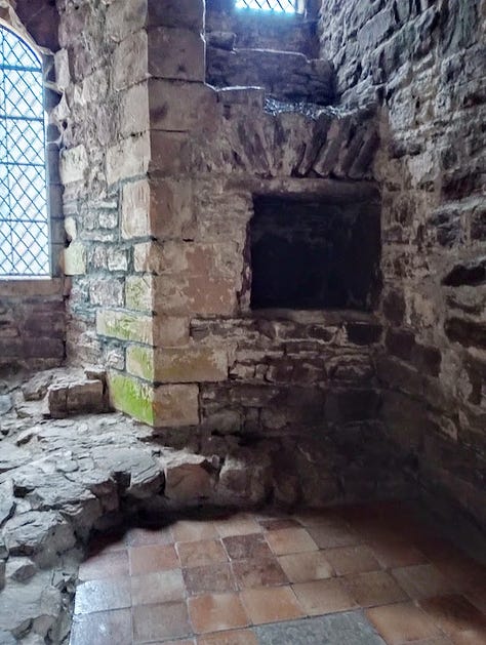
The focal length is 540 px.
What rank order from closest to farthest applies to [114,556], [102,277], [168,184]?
[114,556], [168,184], [102,277]

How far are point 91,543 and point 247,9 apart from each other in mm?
4063

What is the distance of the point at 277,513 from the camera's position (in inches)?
117

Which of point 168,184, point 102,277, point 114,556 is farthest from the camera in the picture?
point 102,277

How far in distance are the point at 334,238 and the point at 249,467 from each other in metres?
1.69

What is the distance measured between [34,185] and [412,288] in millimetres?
2889

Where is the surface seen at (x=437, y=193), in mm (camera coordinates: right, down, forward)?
(1019, -678, 2820)

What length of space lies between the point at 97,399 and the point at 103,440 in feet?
1.47

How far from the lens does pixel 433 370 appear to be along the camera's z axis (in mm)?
2928

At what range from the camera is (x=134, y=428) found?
130 inches

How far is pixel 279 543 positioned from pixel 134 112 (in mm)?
2494

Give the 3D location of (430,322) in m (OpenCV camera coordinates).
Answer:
(1.02, 0.00, 2.94)

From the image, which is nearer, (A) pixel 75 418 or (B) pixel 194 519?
(B) pixel 194 519

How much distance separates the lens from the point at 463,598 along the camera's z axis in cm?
227

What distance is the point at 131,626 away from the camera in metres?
2.07

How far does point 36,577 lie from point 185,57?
2.70 meters

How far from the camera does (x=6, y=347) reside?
402cm

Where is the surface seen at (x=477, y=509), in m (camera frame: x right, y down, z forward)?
(1.14, 0.90, 2.61)

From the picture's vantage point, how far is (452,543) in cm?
270

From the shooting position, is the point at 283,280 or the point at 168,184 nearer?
the point at 168,184

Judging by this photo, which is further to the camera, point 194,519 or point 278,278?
point 278,278

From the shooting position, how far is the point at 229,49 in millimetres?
3914

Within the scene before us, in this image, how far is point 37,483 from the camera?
270 centimetres
